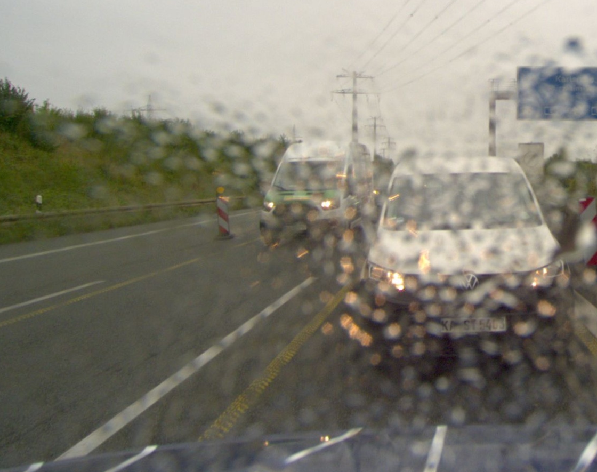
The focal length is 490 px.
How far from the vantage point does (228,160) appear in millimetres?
50053

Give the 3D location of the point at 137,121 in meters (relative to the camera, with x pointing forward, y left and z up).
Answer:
(42.85, 11.67, 9.14)

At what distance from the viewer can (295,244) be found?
37.9ft

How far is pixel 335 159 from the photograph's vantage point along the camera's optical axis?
1277 centimetres

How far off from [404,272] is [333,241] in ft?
25.0

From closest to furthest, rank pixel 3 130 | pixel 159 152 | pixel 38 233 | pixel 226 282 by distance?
pixel 226 282
pixel 38 233
pixel 3 130
pixel 159 152

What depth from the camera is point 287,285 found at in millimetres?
8501

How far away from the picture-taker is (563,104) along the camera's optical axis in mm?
33225

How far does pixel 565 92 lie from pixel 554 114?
6.50 feet

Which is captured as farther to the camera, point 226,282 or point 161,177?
point 161,177

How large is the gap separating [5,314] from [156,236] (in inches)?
388

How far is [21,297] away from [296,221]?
192 inches

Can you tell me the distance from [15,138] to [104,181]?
14.6 feet

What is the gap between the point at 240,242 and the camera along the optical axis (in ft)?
48.7

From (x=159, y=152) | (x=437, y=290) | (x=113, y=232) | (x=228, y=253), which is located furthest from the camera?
(x=159, y=152)

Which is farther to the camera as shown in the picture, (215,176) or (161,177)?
(215,176)

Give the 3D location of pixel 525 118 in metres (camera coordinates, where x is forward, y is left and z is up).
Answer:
(34.26, -17.69, 9.03)

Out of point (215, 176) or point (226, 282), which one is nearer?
point (226, 282)

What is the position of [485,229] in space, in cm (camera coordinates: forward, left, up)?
(513, -210, 4)

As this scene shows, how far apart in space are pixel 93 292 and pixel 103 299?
2.14ft

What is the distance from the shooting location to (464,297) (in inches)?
138

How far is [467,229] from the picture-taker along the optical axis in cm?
531

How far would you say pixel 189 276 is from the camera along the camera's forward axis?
999 cm
